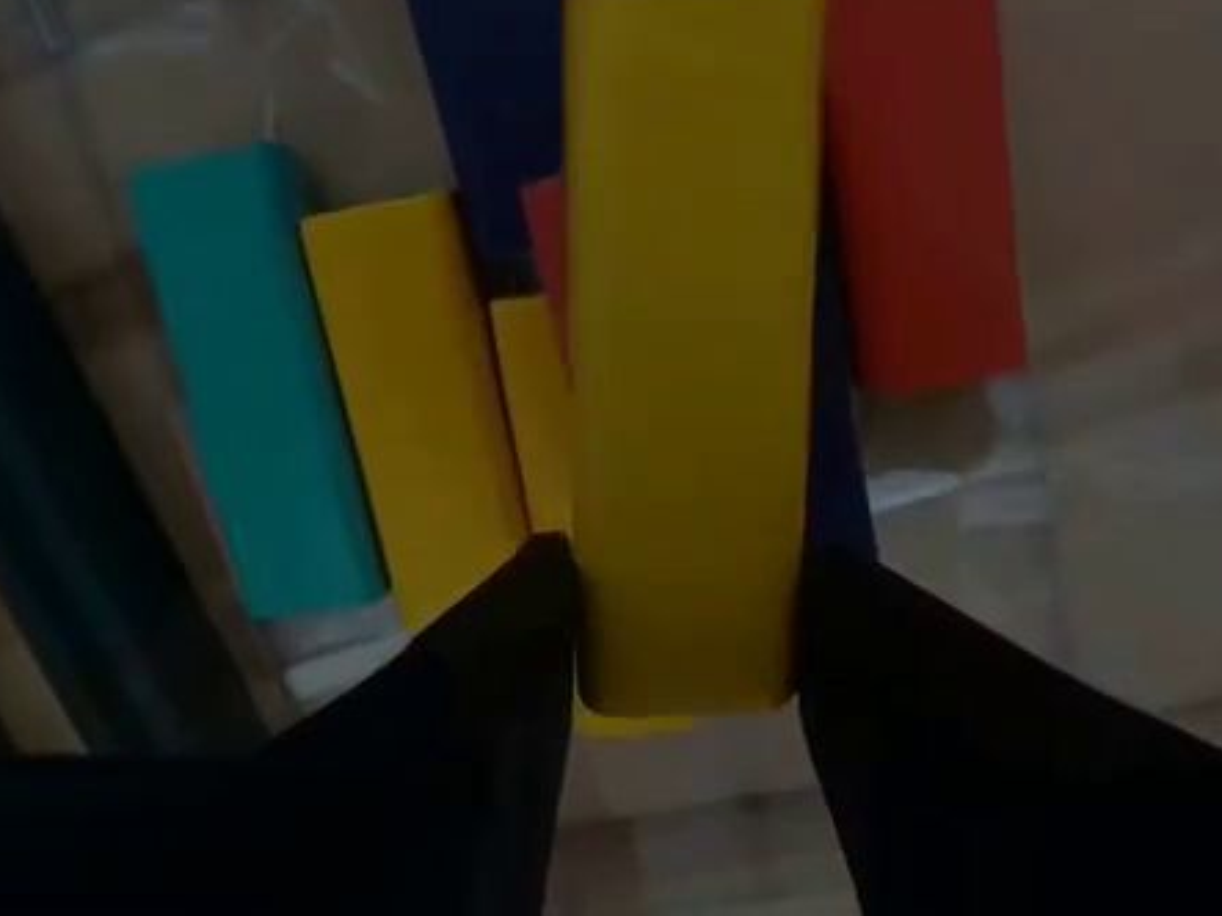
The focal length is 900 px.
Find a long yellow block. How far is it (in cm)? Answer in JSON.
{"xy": [693, 37], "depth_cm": 8.2}
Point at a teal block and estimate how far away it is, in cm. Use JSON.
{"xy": [222, 202], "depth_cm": 13.3}
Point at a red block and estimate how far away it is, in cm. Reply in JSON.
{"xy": [914, 48], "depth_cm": 12.2}
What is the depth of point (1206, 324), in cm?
14.5
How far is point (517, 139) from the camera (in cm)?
12.8
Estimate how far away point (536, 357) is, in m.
0.133
